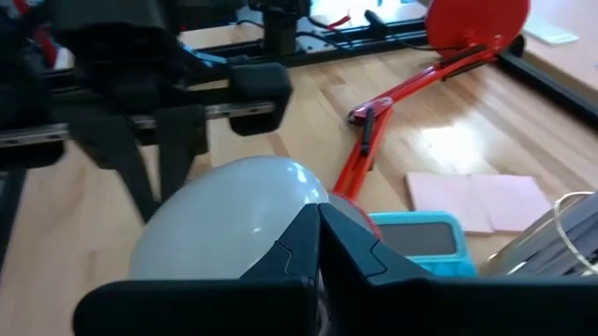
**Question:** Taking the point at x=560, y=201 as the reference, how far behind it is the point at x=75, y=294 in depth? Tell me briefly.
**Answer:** Roughly 3.9 cm farther from the camera.

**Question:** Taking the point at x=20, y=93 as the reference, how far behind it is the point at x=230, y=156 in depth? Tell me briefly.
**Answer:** Roughly 21.5 cm farther from the camera.

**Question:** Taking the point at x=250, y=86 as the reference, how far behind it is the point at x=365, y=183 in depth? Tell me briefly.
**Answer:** Roughly 16.5 cm farther from the camera.

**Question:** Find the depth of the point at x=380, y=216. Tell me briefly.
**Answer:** Looks like 29.3 cm.

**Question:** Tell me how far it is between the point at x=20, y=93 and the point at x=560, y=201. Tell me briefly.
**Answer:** 35.2 cm

